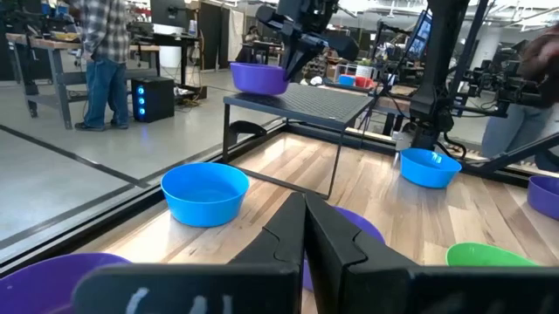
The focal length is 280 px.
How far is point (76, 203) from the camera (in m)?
1.587
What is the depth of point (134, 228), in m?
0.342
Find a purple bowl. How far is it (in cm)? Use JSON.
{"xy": [257, 78], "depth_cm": 47.3}
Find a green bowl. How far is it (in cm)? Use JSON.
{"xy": [468, 253], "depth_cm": 31.7}
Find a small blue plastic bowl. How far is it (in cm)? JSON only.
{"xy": [430, 168], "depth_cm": 52.9}
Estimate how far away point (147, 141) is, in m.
2.456
